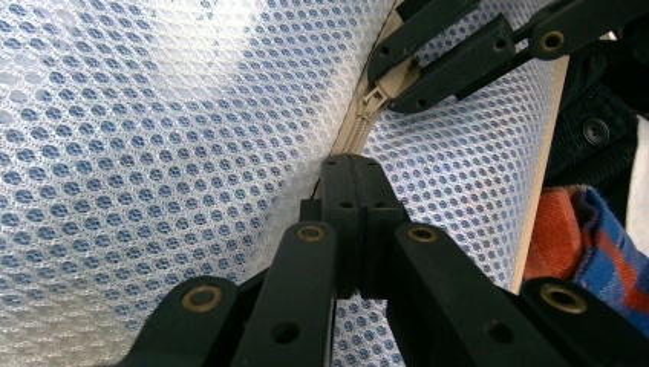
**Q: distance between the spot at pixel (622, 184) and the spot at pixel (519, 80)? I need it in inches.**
The distance of the spot at pixel (622, 184) from the spot at pixel (519, 80) is about 5 inches.

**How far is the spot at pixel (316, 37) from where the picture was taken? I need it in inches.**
The distance between the lens and the spot at pixel (316, 37) is 4 inches.

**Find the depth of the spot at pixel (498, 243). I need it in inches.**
The camera depth at the spot at pixel (498, 243) is 4 inches.

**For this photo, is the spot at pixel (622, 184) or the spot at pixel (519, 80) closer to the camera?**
Between the spot at pixel (622, 184) and the spot at pixel (519, 80), the lens is nearest to the spot at pixel (519, 80).

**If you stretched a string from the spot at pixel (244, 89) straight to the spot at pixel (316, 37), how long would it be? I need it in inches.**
The 3D distance between the spot at pixel (244, 89) and the spot at pixel (316, 37) comes to 1 inch.

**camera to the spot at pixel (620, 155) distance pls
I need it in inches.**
The camera depth at the spot at pixel (620, 155) is 8 inches.

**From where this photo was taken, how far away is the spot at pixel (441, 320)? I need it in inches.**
From the viewpoint of this photo, the spot at pixel (441, 320) is 2 inches away.

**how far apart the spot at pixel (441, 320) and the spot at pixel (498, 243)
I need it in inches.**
As the crow flies, the spot at pixel (441, 320) to the spot at pixel (498, 243) is 3 inches.

